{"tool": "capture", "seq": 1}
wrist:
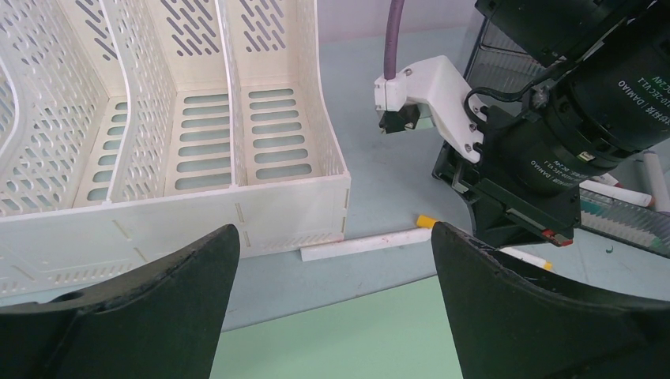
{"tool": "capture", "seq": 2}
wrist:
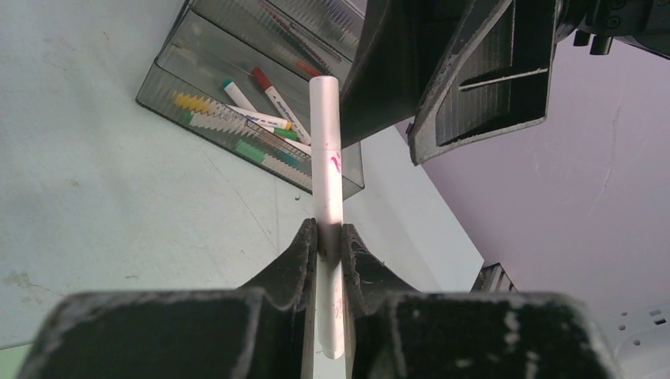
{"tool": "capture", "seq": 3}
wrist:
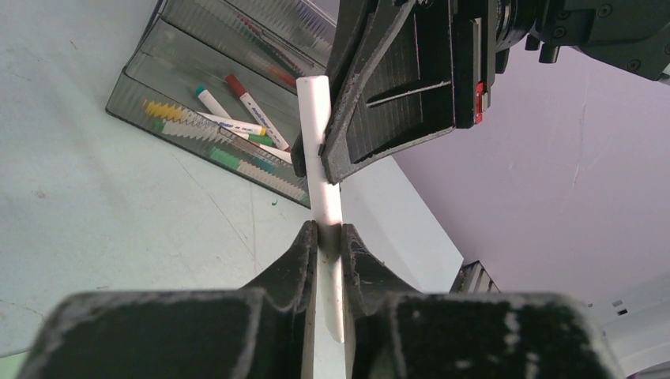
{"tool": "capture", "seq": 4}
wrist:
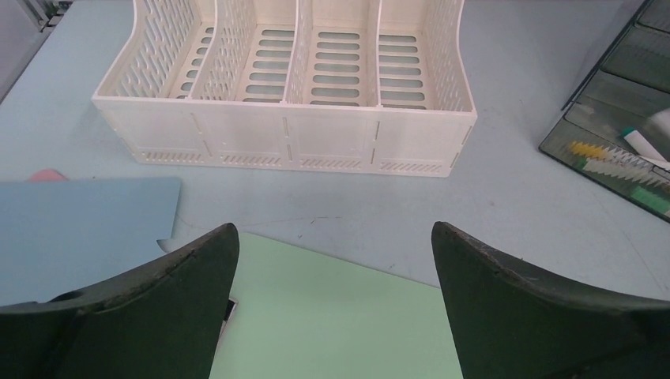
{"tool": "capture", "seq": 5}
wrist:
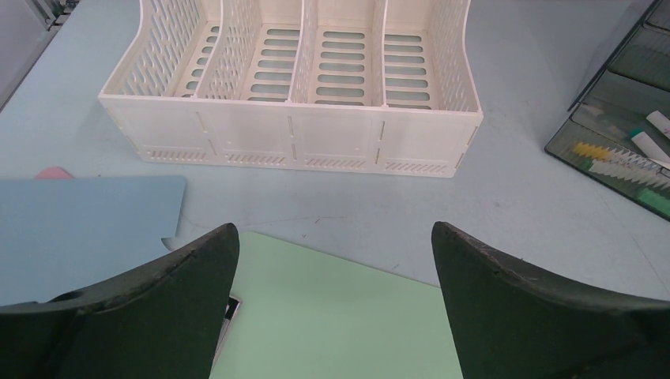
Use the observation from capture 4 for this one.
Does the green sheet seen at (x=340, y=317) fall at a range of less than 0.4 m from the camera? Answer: Yep
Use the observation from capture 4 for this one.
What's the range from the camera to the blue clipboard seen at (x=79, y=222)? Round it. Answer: Maybe 0.31 m.
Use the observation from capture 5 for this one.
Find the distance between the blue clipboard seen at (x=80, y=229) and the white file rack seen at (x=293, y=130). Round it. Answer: It comes to 0.22 m.
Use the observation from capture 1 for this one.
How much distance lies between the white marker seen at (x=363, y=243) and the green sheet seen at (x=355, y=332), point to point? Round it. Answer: Around 0.08 m.
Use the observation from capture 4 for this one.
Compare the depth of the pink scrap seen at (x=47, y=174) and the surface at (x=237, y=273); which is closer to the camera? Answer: The surface at (x=237, y=273) is nearer the lens.
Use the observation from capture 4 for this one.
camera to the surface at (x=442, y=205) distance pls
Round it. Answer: Approximately 0.34 m.
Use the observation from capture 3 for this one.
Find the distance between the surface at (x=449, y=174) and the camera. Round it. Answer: Depth: 0.69 m.
